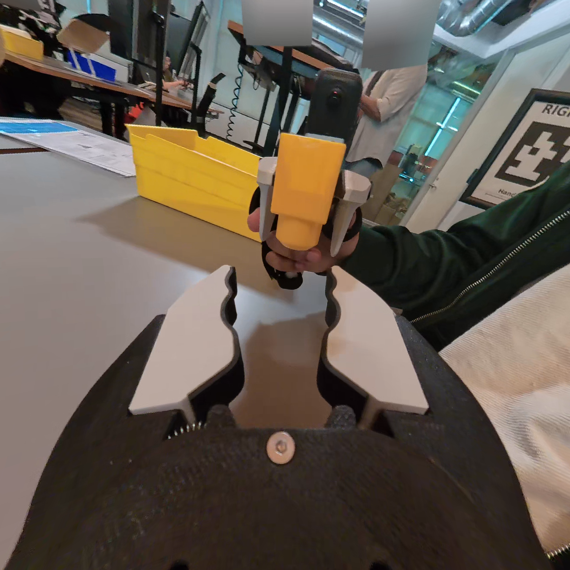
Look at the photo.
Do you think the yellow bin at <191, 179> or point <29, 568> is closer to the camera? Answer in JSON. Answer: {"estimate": "point <29, 568>"}
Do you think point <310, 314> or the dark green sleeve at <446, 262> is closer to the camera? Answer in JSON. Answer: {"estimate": "point <310, 314>"}
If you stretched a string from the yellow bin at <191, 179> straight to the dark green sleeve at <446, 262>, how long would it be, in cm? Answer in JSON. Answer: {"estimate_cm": 40.6}
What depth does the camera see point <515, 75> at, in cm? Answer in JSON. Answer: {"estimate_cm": 261.1}
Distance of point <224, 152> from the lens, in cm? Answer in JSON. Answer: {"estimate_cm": 52.3}
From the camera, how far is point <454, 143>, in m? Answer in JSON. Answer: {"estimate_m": 3.219}
